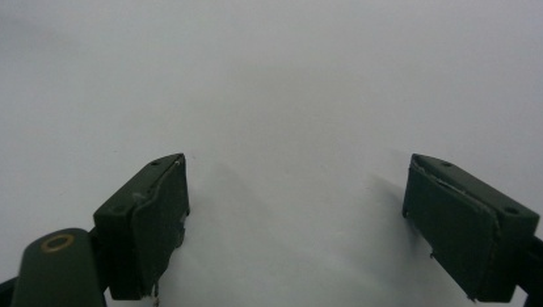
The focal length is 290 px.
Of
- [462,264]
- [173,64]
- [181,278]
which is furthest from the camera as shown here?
[173,64]

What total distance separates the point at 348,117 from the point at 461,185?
78mm

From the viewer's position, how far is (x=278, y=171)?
0.447 ft

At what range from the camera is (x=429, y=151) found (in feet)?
0.475

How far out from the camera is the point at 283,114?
15.0 centimetres

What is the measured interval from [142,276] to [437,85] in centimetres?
17.3

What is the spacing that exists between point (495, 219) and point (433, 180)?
2.3 centimetres

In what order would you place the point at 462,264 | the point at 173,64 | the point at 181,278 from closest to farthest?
the point at 462,264 < the point at 181,278 < the point at 173,64

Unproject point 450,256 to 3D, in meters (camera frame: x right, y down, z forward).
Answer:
(0.051, 0.029, 0.080)

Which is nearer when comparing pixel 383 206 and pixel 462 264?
pixel 462 264

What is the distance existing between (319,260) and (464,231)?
0.061 metres

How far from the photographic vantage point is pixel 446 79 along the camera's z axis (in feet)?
0.543

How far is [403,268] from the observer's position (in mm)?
121

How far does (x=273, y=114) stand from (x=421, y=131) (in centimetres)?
7.9

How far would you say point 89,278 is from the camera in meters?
0.050

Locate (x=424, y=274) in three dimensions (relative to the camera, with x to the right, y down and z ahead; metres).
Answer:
(0.065, 0.052, 0.120)

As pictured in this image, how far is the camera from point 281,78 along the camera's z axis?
161 mm

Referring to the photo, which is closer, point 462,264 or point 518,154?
point 462,264

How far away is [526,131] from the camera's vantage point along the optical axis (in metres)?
0.152

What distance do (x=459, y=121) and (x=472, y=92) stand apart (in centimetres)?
2.4

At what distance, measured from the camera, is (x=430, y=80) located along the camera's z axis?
0.541 feet

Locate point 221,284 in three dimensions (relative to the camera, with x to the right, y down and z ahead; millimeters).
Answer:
(-21, 54, 116)
